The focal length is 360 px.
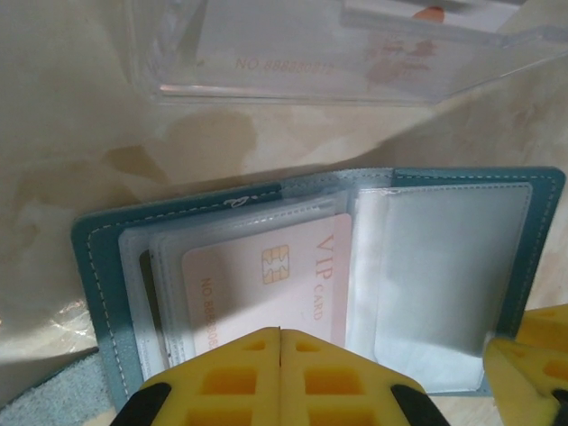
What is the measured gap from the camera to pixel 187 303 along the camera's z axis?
0.09 m

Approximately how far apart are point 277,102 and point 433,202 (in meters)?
0.06

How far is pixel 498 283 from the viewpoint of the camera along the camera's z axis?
134mm

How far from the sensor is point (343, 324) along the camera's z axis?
0.13 meters

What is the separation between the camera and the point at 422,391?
63mm

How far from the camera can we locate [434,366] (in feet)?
0.48

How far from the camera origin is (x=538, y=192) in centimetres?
12.0

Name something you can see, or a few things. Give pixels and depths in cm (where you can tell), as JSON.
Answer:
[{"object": "clear plastic tray", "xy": [500, 43]}, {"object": "pinkish VIP card", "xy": [266, 268], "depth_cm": 10.4}, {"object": "pale card", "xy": [266, 43], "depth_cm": 9.5}]

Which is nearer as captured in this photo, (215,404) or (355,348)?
(215,404)

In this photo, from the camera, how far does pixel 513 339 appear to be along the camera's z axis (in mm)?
144

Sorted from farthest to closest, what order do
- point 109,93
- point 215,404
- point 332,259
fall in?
point 332,259, point 109,93, point 215,404

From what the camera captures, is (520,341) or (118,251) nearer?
(118,251)

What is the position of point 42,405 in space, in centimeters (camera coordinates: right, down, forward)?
(-6.6, 5.3, 9.4)

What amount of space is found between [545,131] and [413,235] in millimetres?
113

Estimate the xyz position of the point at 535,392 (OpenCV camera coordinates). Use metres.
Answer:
(0.078, 0.056, 0.110)

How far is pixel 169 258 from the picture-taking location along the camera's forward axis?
8.8 cm
